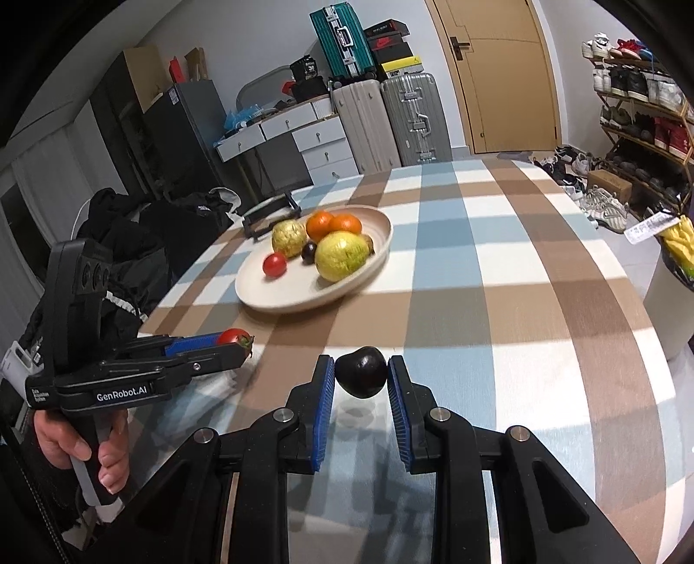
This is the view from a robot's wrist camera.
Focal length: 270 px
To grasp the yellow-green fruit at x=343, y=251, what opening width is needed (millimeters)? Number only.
56
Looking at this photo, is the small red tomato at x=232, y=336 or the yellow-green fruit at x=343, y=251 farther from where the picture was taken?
yellow-green fruit
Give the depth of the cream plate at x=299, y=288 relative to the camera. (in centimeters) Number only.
30.7
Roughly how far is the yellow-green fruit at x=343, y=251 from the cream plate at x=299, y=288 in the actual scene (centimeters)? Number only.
7.9
